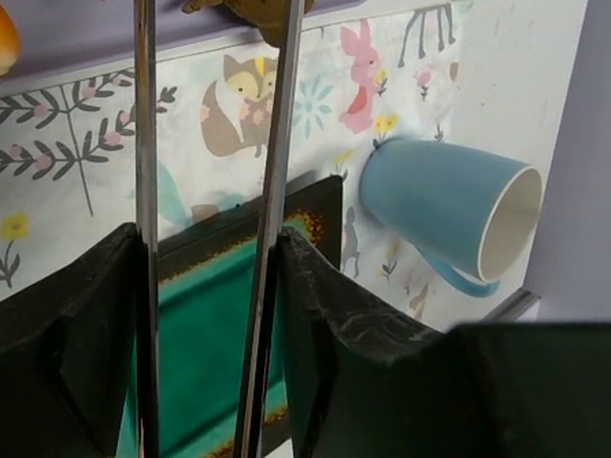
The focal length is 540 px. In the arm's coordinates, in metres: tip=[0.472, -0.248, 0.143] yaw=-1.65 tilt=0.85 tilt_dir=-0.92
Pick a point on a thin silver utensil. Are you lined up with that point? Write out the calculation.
Thin silver utensil: at (258, 343)
Spot straight below the gripper: (208, 237)
Offset right in the picture ≈ -0.006 m, ignoring height (the point only appears right of the landing spot because of the viewpoint)
Offset up in the picture ≈ -0.017 m
Picture right, in the arm's axes = (cos(yaw), sin(yaw)) = (cos(-1.65), sin(-1.65)) = (-0.079, -0.997)
Picture up, in the arm's axes = (-sin(yaw), cos(yaw)) = (0.997, -0.079)
Move = offset right × picture right + offset up × picture up = -0.006 × (-0.079, -0.997) + (-0.017) × (0.997, -0.079) = (-0.016, 0.007) m
Goal = tip + move = (0.472, -0.248) + (-0.016, 0.007) = (0.456, -0.241) m
Distance to move = √((-0.016)² + 0.007²) = 0.017 m
Lined up (within 0.02 m)? 0.017 < 0.02, so yes
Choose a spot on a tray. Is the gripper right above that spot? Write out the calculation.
Tray: at (71, 30)
Spot straight below the gripper: (208, 237)
Offset right in the picture ≈ 0.018 m, ignoring height (the point only appears left of the landing spot because of the viewpoint)
Offset up in the picture ≈ 0.046 m
Picture right, in the arm's axes = (cos(yaw), sin(yaw)) = (cos(-1.65), sin(-1.65)) = (-0.079, -0.997)
Picture up, in the arm's axes = (-sin(yaw), cos(yaw)) = (0.997, -0.079)
Move = offset right × picture right + offset up × picture up = 0.018 × (-0.079, -0.997) + 0.046 × (0.997, -0.079) = (0.044, -0.022) m
Goal = tip + move = (0.472, -0.248) + (0.044, -0.022) = (0.516, -0.270) m
Distance to move = √(0.044² + (-0.022)²) = 0.049 m
Lined up (within 0.02 m)? 0.049 ≥ 0.02, so no
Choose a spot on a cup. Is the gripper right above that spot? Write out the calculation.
Cup: at (465, 205)
Spot straight below the gripper: (208, 237)
Offset right in the picture ≈ 0.231 m
Offset up in the picture ≈ -0.068 m, ignoring height (the point only appears above the landing spot because of the viewpoint)
Picture right, in the arm's axes = (cos(yaw), sin(yaw)) = (cos(-1.65), sin(-1.65)) = (-0.079, -0.997)
Picture up, in the arm's axes = (-sin(yaw), cos(yaw)) = (0.997, -0.079)
Move = offset right × picture right + offset up × picture up = 0.231 × (-0.079, -0.997) + (-0.068) × (0.997, -0.079) = (-0.086, -0.225) m
Goal = tip + move = (0.472, -0.248) + (-0.086, -0.225) = (0.386, -0.473) m
Distance to move = √((-0.086)² + (-0.225)²) = 0.241 m
Lined up (within 0.02 m)? 0.241 ≥ 0.02, so no
